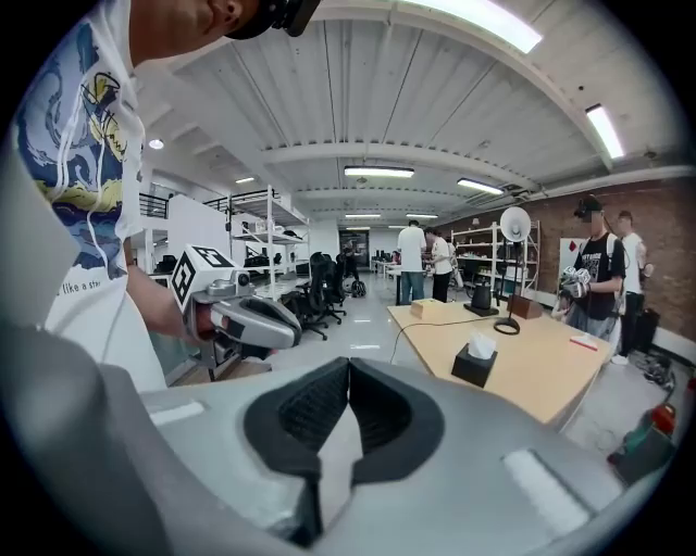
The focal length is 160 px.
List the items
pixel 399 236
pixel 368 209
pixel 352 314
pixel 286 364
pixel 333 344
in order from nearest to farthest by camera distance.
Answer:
pixel 286 364, pixel 333 344, pixel 399 236, pixel 352 314, pixel 368 209

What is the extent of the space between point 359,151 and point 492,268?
4.309 meters

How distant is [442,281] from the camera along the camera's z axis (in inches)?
103.35

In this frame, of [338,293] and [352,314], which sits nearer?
[338,293]

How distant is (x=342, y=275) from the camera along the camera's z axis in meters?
2.699

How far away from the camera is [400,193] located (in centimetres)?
410.5

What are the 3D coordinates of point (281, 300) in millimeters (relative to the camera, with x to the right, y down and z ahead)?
(-949, 320, 2158)

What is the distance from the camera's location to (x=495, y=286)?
3.510 meters

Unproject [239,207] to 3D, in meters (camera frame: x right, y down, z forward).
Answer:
(-1.483, -0.936, 1.875)

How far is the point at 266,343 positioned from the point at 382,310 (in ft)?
10.463

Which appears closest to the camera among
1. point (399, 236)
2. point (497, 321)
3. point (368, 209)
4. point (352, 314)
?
point (497, 321)

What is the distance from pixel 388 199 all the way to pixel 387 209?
2.083 feet

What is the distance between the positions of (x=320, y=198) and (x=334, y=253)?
1.851 metres

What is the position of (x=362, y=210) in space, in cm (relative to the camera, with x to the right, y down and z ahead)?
(42.0, -220.0, 513.4)

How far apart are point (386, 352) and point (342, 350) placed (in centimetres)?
52.9

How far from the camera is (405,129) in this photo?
1759mm

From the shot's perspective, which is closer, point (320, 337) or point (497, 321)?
point (497, 321)

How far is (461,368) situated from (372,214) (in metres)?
5.234

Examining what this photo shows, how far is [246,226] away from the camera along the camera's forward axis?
193.8cm

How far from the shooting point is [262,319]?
15.9 centimetres

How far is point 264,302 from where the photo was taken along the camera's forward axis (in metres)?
0.205

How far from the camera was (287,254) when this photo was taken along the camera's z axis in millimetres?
3552
